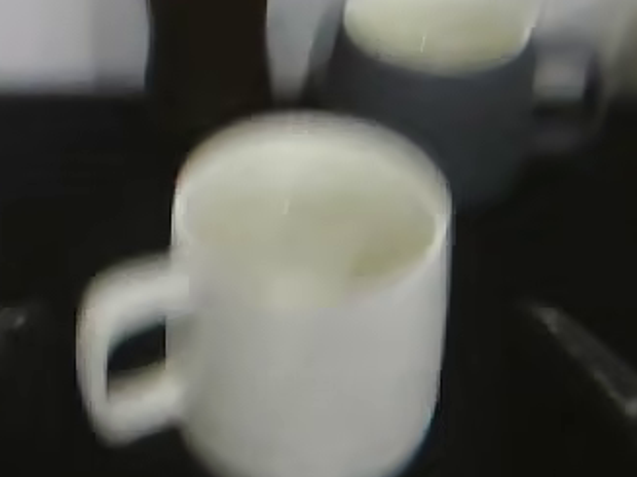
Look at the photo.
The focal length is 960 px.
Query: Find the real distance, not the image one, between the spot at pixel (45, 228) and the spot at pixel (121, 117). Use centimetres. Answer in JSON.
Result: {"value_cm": 8.8}
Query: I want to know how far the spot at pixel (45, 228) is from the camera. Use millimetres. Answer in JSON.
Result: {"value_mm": 384}
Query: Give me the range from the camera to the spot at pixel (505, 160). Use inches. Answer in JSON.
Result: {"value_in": 15.3}
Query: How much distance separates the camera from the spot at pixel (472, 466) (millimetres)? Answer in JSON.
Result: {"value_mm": 308}
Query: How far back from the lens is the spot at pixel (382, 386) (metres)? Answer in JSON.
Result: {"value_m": 0.274}
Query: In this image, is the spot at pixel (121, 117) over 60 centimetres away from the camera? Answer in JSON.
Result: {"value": false}
